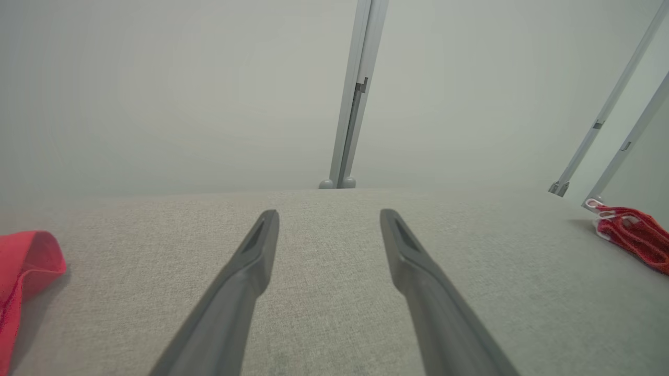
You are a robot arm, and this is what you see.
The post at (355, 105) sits 63.6 cm from the camera.
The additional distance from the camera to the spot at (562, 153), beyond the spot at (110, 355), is 83.1 cm.
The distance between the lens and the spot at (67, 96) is 43.5 cm.
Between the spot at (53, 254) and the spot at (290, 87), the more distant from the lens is the spot at (290, 87).
